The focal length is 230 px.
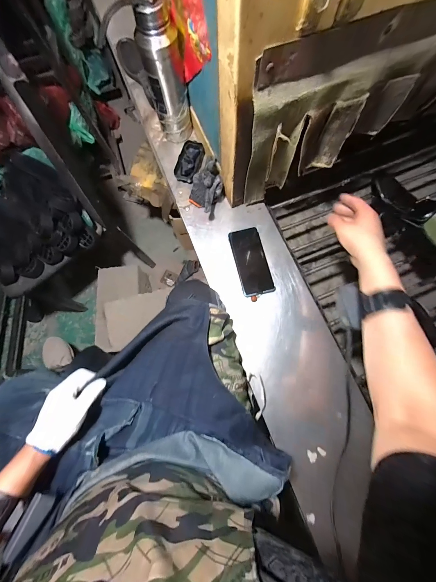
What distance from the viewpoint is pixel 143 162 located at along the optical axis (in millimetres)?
931

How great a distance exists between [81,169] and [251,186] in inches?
38.58

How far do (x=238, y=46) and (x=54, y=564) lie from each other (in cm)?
56.7

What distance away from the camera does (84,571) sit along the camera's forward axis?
19.9 cm

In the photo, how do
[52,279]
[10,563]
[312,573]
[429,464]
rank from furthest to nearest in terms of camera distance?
[52,279] > [10,563] > [429,464] > [312,573]

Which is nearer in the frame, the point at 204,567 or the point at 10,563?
the point at 204,567

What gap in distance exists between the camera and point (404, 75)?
0.382 metres

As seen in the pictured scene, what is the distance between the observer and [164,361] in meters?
0.407

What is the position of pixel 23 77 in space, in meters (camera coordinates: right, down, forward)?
(-0.365, -0.401, 0.429)

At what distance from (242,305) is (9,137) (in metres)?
1.300

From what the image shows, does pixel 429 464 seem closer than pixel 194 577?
No

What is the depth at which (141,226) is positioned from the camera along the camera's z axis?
50.70 inches

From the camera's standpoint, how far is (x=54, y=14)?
1016 millimetres

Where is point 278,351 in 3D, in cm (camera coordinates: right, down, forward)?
(13.2, 13.0, 49.5)

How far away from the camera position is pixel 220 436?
37.8 centimetres

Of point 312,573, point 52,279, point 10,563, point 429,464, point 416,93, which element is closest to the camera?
point 312,573

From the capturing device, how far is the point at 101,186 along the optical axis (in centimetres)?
119.5

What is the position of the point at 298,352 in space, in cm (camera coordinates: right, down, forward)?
(17.5, 13.3, 49.7)

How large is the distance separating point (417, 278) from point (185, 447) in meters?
0.725

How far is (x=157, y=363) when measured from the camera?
40.9 cm

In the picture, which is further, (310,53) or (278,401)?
(278,401)

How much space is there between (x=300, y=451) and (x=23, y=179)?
3.537 feet

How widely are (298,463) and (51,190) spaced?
0.944 metres
